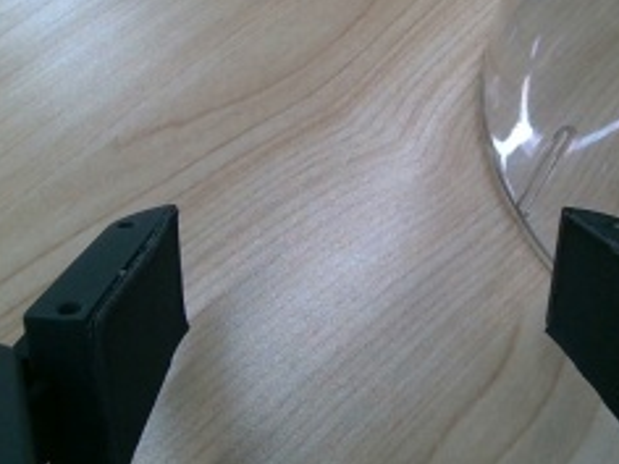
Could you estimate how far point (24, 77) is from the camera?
Approximately 5.9 in.
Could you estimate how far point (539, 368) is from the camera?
Approximately 4.5 in.
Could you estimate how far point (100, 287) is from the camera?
Approximately 2.9 in.
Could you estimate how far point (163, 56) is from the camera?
Approximately 6.0 in.
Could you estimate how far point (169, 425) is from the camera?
Approximately 4.4 in.
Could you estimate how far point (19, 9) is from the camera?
Approximately 6.3 in.
